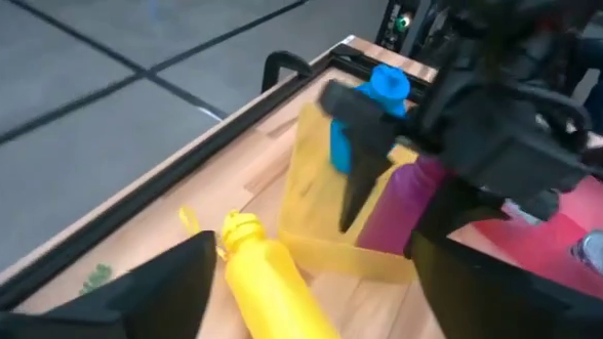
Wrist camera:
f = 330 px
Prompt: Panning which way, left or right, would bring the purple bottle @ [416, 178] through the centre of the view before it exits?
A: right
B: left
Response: A

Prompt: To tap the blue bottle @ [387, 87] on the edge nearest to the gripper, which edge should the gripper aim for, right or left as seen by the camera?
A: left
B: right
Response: A

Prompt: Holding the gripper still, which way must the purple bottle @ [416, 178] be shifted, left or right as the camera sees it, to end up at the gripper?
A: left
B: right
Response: A

